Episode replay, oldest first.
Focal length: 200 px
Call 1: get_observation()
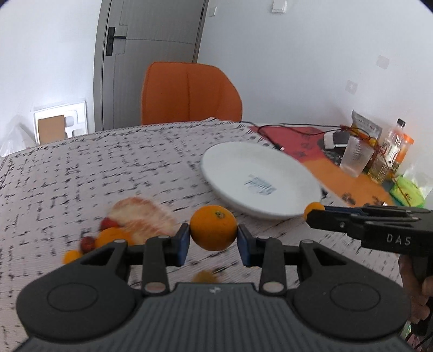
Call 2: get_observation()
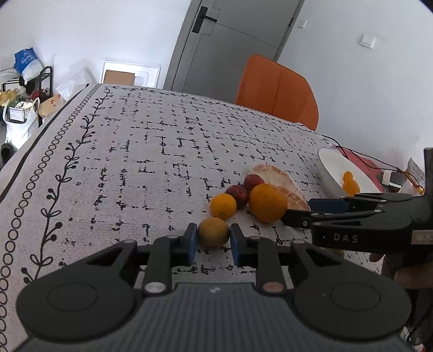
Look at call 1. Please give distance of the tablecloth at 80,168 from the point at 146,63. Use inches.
56.8
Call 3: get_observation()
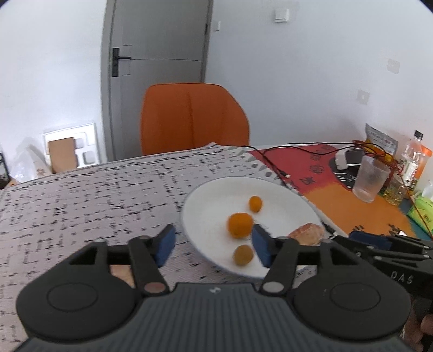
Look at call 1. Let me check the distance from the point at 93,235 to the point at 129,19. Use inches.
63.4
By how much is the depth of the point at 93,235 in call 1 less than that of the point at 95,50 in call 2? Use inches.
35.7
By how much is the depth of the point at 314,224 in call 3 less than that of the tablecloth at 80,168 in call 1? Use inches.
1.7
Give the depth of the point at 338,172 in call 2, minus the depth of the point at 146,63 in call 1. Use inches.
-38.8
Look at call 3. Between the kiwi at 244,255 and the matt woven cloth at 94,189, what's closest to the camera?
kiwi
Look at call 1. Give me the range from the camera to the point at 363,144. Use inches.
17.9
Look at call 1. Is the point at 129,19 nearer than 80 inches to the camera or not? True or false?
True
